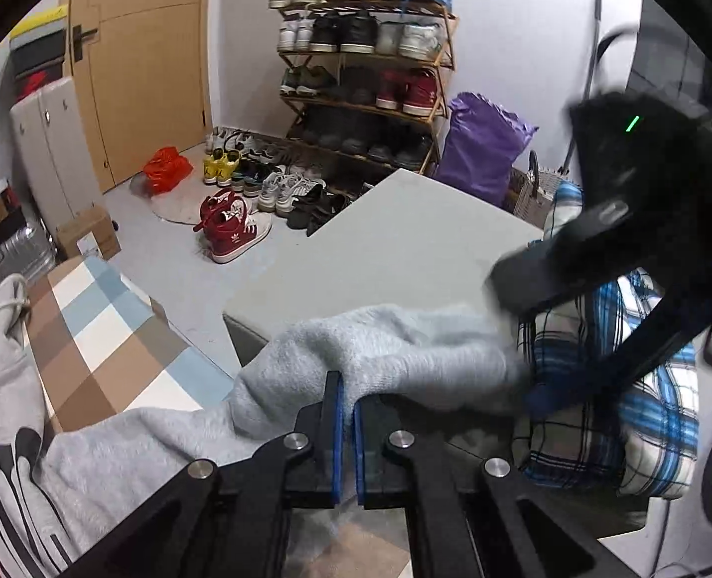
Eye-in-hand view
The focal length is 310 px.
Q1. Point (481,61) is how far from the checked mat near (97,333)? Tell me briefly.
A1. Best guess: 1240 mm.

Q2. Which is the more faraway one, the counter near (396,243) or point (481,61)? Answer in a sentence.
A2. That's point (481,61).

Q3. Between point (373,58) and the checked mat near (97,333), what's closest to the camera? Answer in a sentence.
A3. It looks like the checked mat near (97,333) is nearer.

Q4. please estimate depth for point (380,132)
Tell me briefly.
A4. Estimated at 1060 mm.

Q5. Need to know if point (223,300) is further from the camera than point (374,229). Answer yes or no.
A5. Yes

